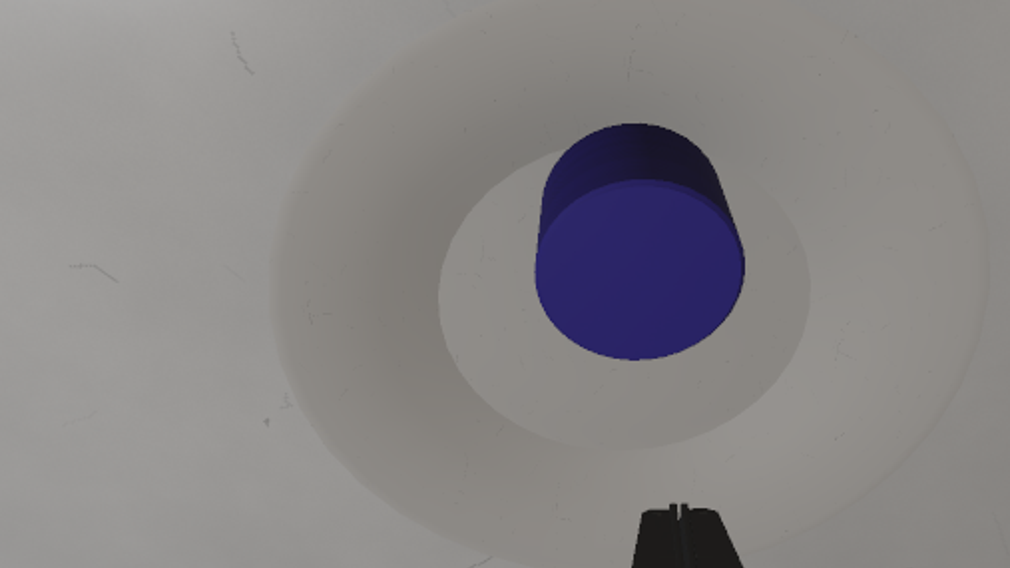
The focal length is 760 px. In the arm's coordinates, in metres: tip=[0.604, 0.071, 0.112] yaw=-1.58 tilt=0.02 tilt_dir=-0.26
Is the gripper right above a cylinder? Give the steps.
Cylinder: at (636, 244)
Spot straight below the gripper: (646, 295)
Error right in the image ≈ -0.002 m
Error up in the image ≈ 0.011 m
Image right, in the arm's axes = (cos(yaw), sin(yaw)) = (cos(-1.58), sin(-1.58)) = (-0.009, -1.000)
Image up, in the arm's axes = (-sin(yaw), cos(yaw)) = (1.000, -0.009)
Move = error right × image right + error up × image up = -0.002 × (-0.009, -1.000) + 0.011 × (1.000, -0.009) = (0.011, 0.002) m
Target = tip + move = (0.604, 0.071) + (0.011, 0.002) = (0.615, 0.073) m
Length of the move = √(0.011² + 0.002²) = 0.011 m
Lined up (within 0.02 m)? 0.011 < 0.02, so yes
